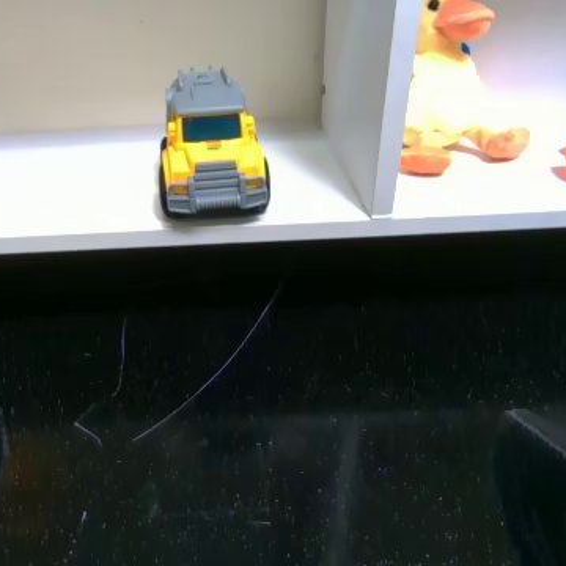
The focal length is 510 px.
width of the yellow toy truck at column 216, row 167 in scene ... 2.1in
